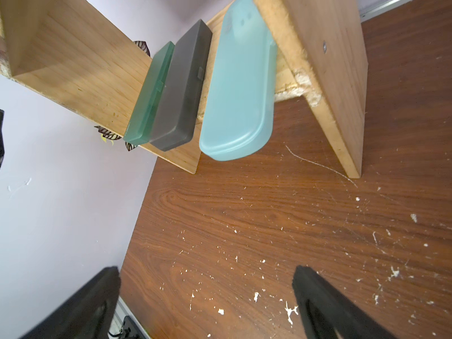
Q1. Does the end teal case at <238, 120> appear on the right-hand side relative to the gripper?
A1. Yes

Q2. The end teal case at <238, 120>: how far above or below the gripper axis, as the wrist camera sees it?
A2. Up 2 inches

Q3. The end teal case at <238, 120> — how far ahead of the fingertips along the approach axis?
A3. Approx. 4 inches

